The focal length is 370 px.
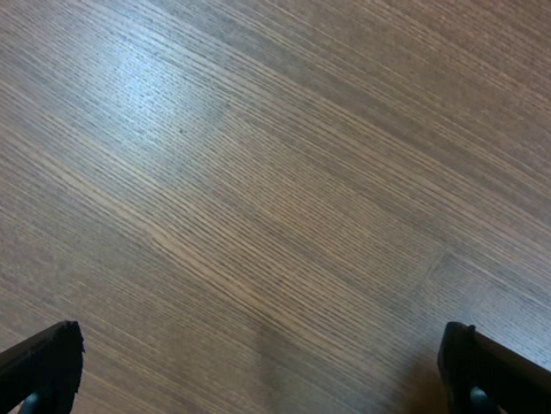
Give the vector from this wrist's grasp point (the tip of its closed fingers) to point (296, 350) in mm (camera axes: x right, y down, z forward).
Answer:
(17, 59, 146)

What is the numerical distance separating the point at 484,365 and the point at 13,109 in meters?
0.277

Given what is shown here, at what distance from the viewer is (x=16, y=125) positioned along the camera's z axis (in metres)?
0.231

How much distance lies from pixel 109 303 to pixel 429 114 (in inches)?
9.34

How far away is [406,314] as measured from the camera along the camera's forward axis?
24.2 centimetres

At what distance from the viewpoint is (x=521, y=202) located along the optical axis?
0.790 feet

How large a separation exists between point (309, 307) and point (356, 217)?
0.213 feet

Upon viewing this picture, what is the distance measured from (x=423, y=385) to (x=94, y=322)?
0.218 metres

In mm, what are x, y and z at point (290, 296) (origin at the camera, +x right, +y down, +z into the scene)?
(10, 57, 240)

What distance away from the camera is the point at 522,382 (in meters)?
0.067

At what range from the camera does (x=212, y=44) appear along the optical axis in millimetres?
233

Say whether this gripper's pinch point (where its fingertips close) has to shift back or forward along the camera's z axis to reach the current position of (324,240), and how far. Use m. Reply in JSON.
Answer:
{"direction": "forward", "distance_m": 0.144}

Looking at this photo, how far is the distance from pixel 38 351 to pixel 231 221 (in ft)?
0.538

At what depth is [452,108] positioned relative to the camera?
0.237 m

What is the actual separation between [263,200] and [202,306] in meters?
0.078

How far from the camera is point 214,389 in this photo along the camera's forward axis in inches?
9.48

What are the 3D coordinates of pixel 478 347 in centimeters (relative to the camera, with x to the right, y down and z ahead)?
(4.3, 3.0, 8.1)

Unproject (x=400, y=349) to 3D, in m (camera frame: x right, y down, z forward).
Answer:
(0.081, 0.092, 0.243)

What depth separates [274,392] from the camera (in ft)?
0.794

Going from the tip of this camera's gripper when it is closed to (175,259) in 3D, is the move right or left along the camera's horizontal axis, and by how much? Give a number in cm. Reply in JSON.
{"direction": "left", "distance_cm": 6.1}

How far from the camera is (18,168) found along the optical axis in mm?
232

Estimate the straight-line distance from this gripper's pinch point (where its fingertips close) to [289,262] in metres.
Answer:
0.144
